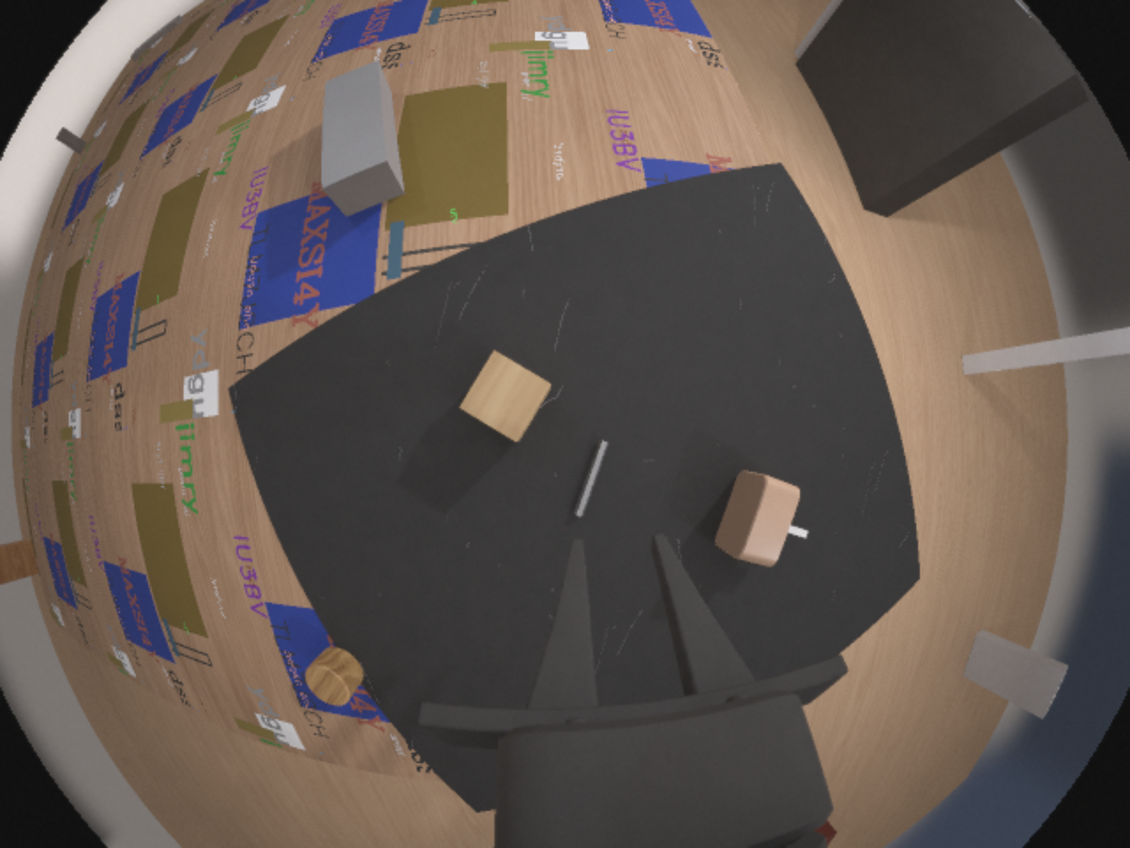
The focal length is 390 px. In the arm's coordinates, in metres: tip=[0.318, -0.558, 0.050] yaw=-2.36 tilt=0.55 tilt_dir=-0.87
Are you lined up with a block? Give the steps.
Block: pixel (505, 396)
Spot straight below the gripper: (590, 503)
Gap right in the image ≈ -0.038 m
Gap up in the image ≈ 0.054 m
Image right, in the arm's axes = (cos(yaw), sin(yaw)) = (cos(-2.36), sin(-2.36)) = (-0.710, -0.704)
Image up, in the arm's axes = (-sin(yaw), cos(yaw)) = (0.704, -0.710)
Move = gap right × image right + gap up × image up = -0.038 × (-0.710, -0.704) + 0.054 × (0.704, -0.710) = (0.065, -0.012) m
New position = tip + move = (0.318, -0.558) + (0.065, -0.012) = (0.383, -0.570) m
Distance to move = √(0.065² + (-0.012)²) = 0.066 m
Lined up (within 0.02 m)? 0.066 ≥ 0.02, so no
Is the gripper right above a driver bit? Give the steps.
Driver bit: pixel (590, 477)
Spot straight below the gripper: (590, 503)
Gap right in the image ≈ 0.001 m
Gap up in the image ≈ 0.013 m
Image right, in the arm's axes = (cos(yaw), sin(yaw)) = (cos(-2.36), sin(-2.36)) = (-0.710, -0.704)
Image up, in the arm's axes = (-sin(yaw), cos(yaw)) = (0.704, -0.710)
Move = gap right × image right + gap up × image up = 0.001 × (-0.710, -0.704) + 0.013 × (0.704, -0.710) = (0.008, -0.010) m
New position = tip + move = (0.318, -0.558) + (0.008, -0.010) = (0.326, -0.568) m
Distance to move = √(0.008² + (-0.010)²) = 0.013 m
Lined up (within 0.02 m)? 0.013 < 0.02, so yes
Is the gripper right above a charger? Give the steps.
Charger: pixel (758, 518)
Spot straight below the gripper: (590, 503)
Gap right in the image ≈ 0.080 m
Gap up in the image ≈ -0.009 m
Image right, in the arm's axes = (cos(yaw), sin(yaw)) = (cos(-2.36), sin(-2.36)) = (-0.710, -0.704)
Image up, in the arm's axes = (-sin(yaw), cos(yaw)) = (0.704, -0.710)
Move = gap right × image right + gap up × image up = 0.080 × (-0.710, -0.704) + (-0.009) × (0.704, -0.710) = (-0.063, -0.050) m
New position = tip + move = (0.318, -0.558) + (-0.063, -0.050) = (0.255, -0.608) m
Distance to move = √((-0.063)² + (-0.050)²) = 0.080 m
Lined up (within 0.02 m)? 0.080 ≥ 0.02, so no
